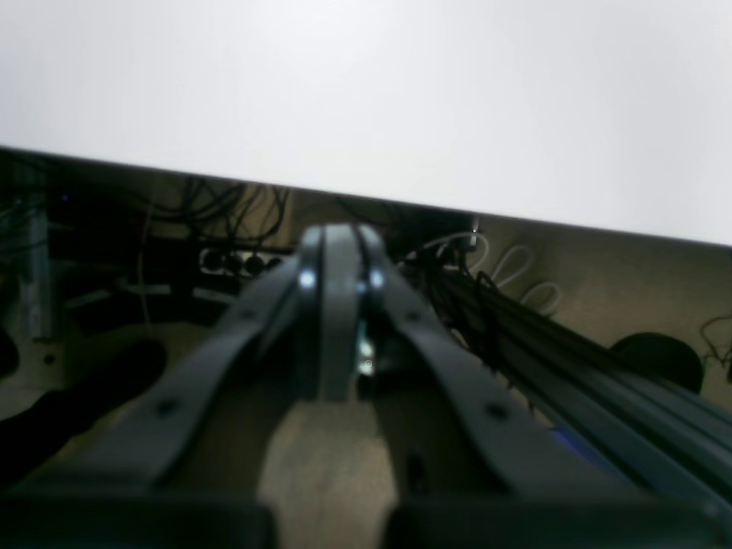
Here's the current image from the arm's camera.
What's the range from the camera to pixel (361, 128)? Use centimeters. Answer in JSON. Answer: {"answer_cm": 13.6}
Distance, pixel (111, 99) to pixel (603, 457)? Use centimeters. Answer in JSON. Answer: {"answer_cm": 34.2}
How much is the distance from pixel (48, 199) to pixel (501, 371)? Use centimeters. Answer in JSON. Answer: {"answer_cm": 84.0}
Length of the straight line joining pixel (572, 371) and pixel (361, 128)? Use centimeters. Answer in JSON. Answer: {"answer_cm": 28.9}
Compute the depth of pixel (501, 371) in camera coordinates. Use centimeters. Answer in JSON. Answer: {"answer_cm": 44.3}
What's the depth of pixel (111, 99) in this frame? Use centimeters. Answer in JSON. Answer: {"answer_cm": 12.8}
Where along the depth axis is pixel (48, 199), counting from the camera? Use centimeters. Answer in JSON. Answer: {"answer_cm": 74.0}
